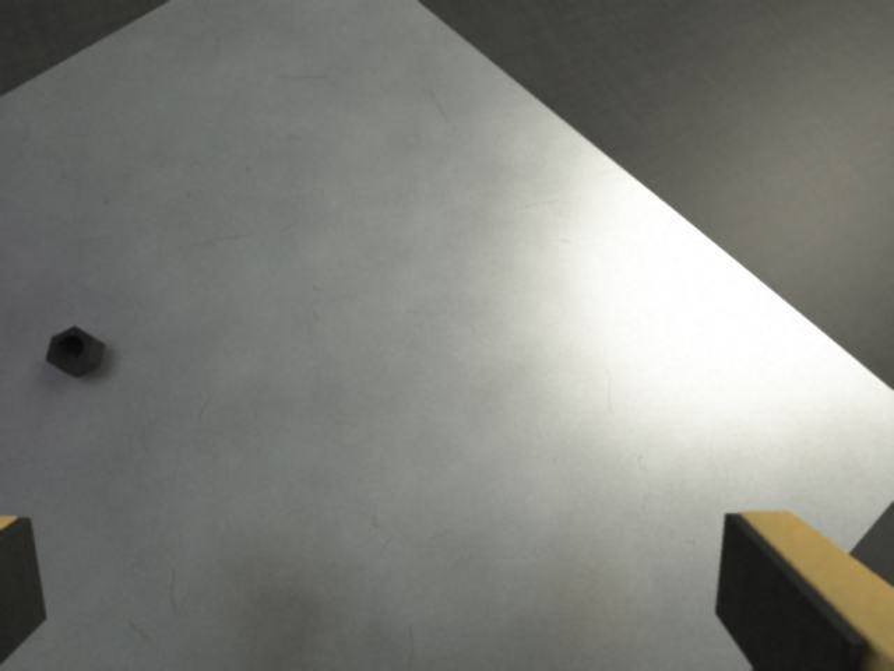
(1) Determine if the nut at x=67, y=344 is positioned left of the end effector. Yes or no?
Solution: yes
(2) Determine if the spot at x=310, y=167 is positioned left of the end effector. Yes or no?
Solution: yes
(3) How far away is the spot at x=442, y=389 from the hand's fingertips? A rough figure will do.
Solution: 9 centimeters
(4) How far away is the spot at x=412, y=269 from the hand's fingertips? A rough figure will do.
Solution: 11 centimeters
